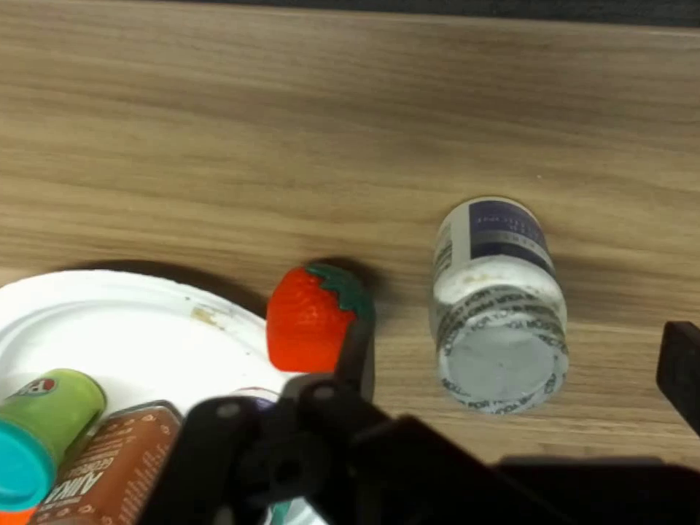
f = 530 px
Q1. Is the seal-wrapped white pill bottle on the right-hand or left-hand side of the toy strawberry @ (310,320) in this picture?
A: right
B: left
A1. A: right

Q2. So the gripper opens to 2.5 centimeters. Is the seal-wrapped white pill bottle too wide for it?
A: Yes
B: No
A2. A: Yes

